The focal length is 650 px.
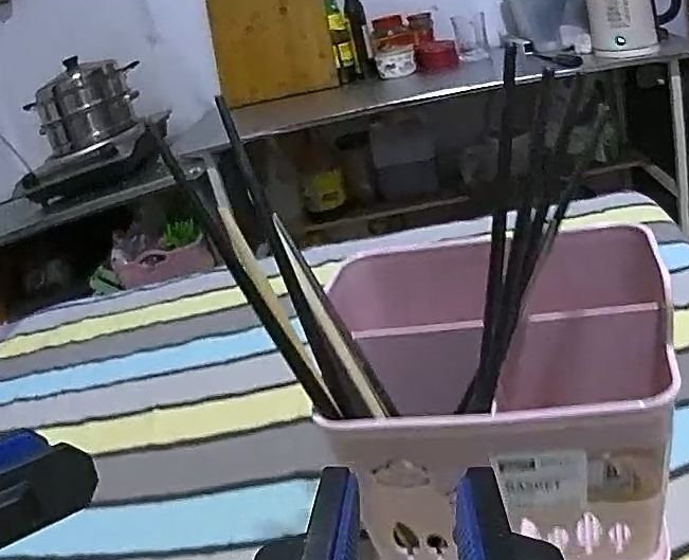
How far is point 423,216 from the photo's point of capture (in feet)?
5.542

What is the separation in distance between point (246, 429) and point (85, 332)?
320 mm

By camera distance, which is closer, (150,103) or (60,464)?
(60,464)

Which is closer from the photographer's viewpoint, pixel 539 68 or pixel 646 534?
pixel 646 534

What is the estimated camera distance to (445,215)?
1668mm

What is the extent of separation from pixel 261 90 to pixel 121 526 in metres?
1.424

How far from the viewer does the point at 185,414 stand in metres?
0.491

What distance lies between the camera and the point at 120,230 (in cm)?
150.8

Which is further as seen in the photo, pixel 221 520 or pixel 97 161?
pixel 97 161

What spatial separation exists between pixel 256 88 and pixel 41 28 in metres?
0.686

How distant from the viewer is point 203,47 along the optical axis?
1.670 metres

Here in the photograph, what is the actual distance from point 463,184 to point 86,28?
1141 millimetres

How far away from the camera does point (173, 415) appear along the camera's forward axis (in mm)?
493

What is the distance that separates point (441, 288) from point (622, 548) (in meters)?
0.153

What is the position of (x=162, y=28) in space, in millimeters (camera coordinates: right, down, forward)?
(-506, -692, 1650)

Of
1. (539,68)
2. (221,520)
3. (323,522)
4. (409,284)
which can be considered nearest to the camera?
(323,522)

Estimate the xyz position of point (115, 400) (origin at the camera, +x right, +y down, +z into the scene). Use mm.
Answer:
(-200, 102, 537)

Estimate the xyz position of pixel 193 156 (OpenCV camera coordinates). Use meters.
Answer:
(-0.320, -0.261, 1.333)

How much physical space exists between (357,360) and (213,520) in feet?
0.550

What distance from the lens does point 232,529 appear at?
0.365 meters

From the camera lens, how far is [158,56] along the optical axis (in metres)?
1.682

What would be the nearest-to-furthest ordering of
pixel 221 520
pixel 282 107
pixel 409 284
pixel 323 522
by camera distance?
pixel 323 522 < pixel 409 284 < pixel 221 520 < pixel 282 107

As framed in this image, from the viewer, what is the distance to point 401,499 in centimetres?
26.9
